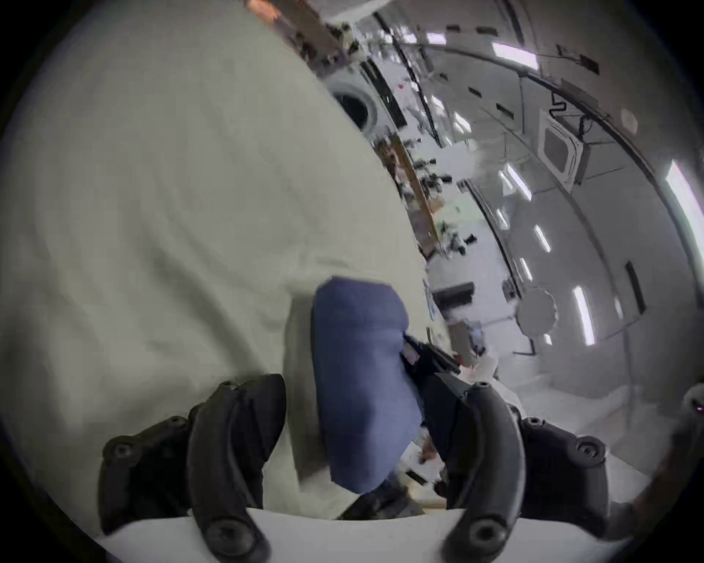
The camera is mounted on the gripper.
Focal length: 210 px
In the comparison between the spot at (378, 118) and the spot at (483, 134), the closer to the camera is the spot at (378, 118).
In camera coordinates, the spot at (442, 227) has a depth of four hundred six centimetres.
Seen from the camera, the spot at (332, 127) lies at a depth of thirty-nine centimetres.
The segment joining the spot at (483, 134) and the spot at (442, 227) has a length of four hundred sixty-two centimetres.
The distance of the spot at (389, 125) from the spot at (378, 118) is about nine centimetres.
